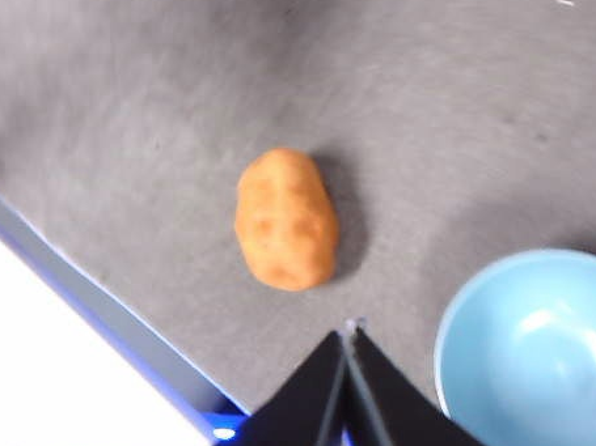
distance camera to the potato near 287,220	36.3 cm
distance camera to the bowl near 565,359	33.1 cm
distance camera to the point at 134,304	45.1 cm
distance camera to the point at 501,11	39.4 cm
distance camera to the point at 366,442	9.9 cm
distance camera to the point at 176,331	43.3 cm
